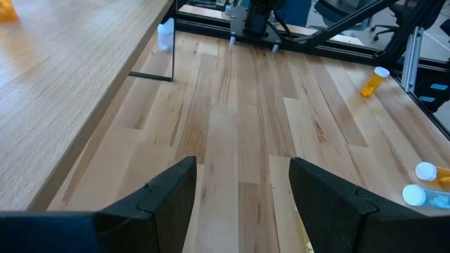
I'm teleoperating. How do I nudge the gripper in its own frame to get to the white cap seen at <413, 193>, in cm? Digits only. Count right and down and forward as positive.
=> [23.4, 12.6, 15.3]
